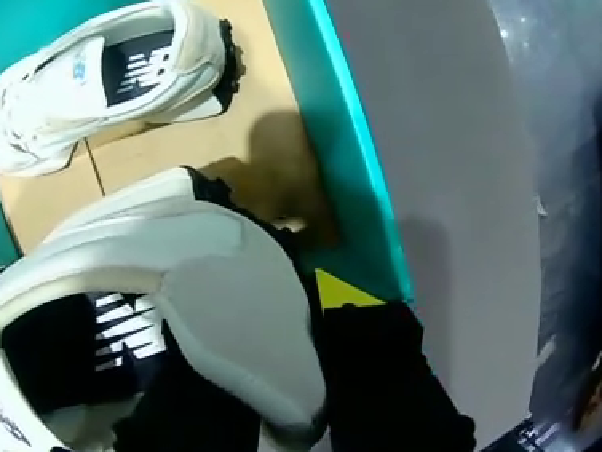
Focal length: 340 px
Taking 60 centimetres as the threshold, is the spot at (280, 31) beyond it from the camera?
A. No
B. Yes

A. No

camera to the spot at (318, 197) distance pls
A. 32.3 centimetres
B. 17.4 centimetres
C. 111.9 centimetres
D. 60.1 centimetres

A. 32.3 centimetres

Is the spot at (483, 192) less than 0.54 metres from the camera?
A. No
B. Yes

B. Yes

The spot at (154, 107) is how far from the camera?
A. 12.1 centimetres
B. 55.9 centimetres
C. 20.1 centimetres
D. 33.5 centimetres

C. 20.1 centimetres

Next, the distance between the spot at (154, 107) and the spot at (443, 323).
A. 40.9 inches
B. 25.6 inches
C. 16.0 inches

C. 16.0 inches

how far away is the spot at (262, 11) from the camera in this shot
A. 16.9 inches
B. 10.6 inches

B. 10.6 inches

